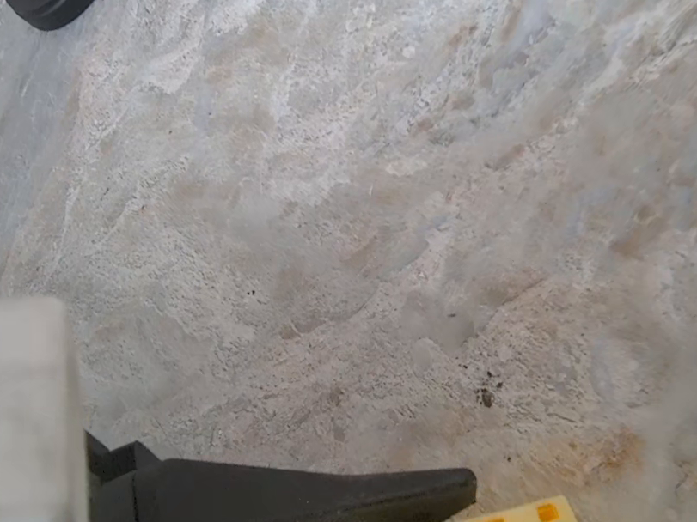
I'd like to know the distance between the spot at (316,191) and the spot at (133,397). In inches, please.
5.1
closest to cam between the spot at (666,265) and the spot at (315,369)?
spot at (666,265)
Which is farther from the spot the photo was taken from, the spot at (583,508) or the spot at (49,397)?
spot at (583,508)
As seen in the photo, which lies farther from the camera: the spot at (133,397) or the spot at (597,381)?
spot at (133,397)
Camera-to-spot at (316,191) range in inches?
9.8
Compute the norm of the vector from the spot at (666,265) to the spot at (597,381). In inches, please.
1.5
